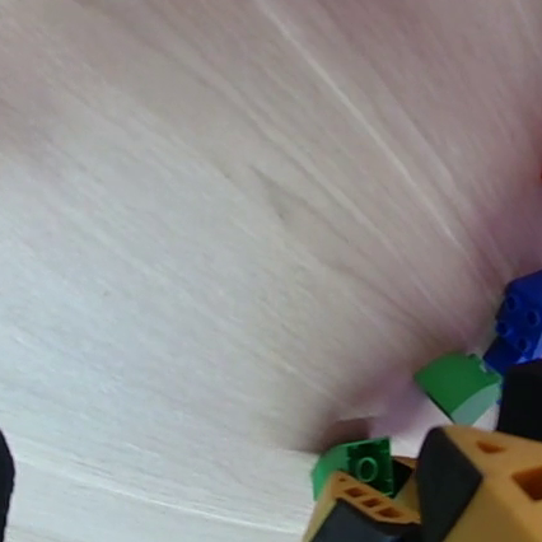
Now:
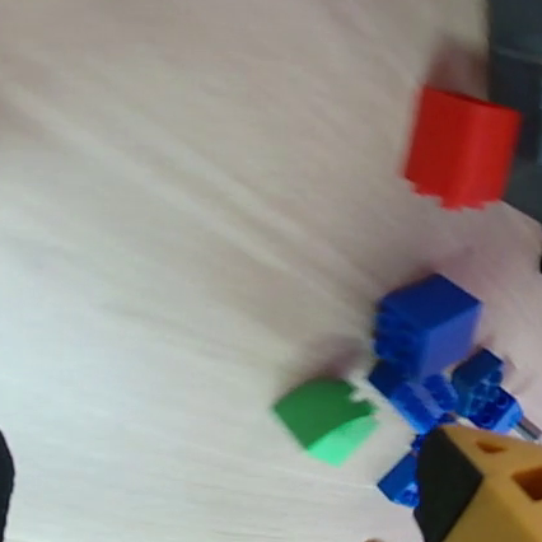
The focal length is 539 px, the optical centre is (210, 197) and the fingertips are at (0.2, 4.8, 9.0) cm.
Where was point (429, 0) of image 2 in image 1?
out of view
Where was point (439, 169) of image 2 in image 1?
out of view
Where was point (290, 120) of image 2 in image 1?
[484, 118]
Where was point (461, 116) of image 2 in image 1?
out of view
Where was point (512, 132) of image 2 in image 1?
out of view
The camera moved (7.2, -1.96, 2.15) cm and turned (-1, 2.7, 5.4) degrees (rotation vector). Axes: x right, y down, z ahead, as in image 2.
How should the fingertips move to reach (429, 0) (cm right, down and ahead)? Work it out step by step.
In image 1: out of view, so can't triangulate
Depth by eye ≈ 18.7 cm
Right of the camera ≈ 8.6 cm
Down from the camera ≈ -7.7 cm
From the fingertips = (right, down, depth) − fingertips = (8.6, -7.7, 18.7) − (0.2, 4.8, 9.0) = (8.4, -12.5, 9.7) cm
Between the fingers? no
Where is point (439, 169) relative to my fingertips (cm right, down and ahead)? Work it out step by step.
In image 1: out of view, so can't triangulate
Depth by eye ≈ 19.2 cm
Right of the camera ≈ 8.8 cm
Down from the camera ≈ -1.1 cm
From the fingertips = (right, down, depth) − fingertips = (8.8, -1.1, 19.2) − (0.2, 4.8, 9.0) = (8.6, -5.9, 10.2) cm
Between the fingers? no
